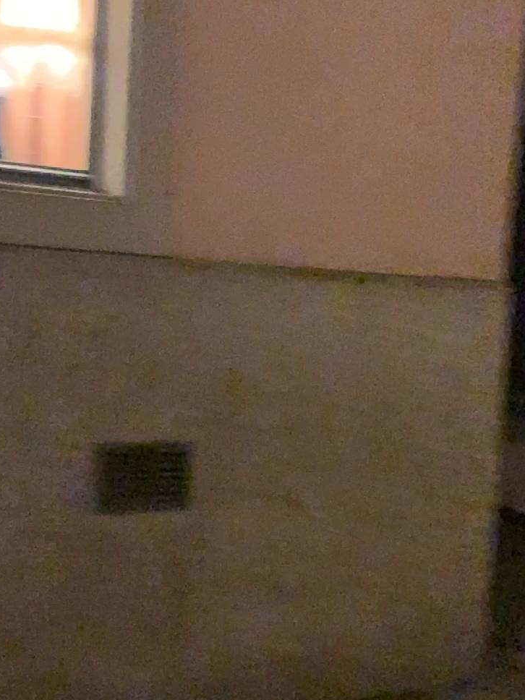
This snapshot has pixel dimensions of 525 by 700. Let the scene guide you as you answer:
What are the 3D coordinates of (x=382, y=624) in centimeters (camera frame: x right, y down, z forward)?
(39, 89, 369)

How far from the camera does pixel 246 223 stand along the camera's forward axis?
11.2ft

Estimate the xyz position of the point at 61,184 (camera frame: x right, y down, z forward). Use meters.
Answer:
(-0.54, -0.45, 3.20)

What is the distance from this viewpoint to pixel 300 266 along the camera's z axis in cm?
349

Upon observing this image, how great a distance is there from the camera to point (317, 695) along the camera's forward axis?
11.8 feet

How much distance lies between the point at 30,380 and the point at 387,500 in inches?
48.8

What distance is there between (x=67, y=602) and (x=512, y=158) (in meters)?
2.03

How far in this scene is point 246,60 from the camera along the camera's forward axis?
3.37 metres

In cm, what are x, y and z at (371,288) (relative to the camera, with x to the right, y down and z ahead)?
(34, -19, 360)

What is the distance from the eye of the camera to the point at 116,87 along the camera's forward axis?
133 inches

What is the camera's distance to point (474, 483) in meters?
3.85

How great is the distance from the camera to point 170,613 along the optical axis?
332 centimetres

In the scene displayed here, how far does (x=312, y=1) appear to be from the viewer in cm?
345

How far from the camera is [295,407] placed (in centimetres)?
349

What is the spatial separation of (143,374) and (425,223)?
1.08m
